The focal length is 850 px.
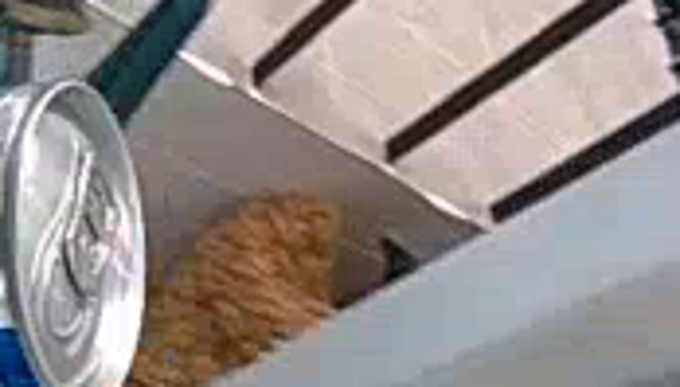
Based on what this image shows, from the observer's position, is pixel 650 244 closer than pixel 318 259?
Yes

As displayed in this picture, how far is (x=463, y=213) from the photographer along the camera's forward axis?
142.3cm

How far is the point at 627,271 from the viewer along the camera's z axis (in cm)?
24.8

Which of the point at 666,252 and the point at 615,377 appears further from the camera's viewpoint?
the point at 615,377

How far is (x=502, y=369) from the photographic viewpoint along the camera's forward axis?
0.278 m

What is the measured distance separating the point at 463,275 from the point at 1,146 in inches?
7.79

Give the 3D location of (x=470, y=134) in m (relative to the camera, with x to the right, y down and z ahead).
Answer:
(0.228, -0.103, 1.610)

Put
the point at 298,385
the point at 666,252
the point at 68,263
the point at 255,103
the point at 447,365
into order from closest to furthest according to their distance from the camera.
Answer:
the point at 68,263 → the point at 666,252 → the point at 447,365 → the point at 298,385 → the point at 255,103

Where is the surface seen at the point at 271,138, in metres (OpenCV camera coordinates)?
(-0.103, -0.079, 1.250)

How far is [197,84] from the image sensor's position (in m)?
1.149

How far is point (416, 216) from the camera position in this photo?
1410 millimetres

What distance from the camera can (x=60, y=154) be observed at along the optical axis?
0.416 ft

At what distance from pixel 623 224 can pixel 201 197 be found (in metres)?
1.120

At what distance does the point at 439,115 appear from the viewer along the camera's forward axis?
1345 mm

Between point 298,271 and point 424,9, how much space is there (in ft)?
2.534

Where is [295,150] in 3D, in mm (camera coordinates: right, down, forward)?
(-70, -62, 1271)

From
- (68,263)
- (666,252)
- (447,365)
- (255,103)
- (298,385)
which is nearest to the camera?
(68,263)

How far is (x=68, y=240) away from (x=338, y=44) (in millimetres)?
1355

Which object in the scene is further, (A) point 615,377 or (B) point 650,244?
(A) point 615,377

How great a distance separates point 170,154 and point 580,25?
0.599 m

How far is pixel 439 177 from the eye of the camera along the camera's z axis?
4.690ft

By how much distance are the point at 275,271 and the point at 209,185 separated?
182 mm

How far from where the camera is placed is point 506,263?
27.8cm
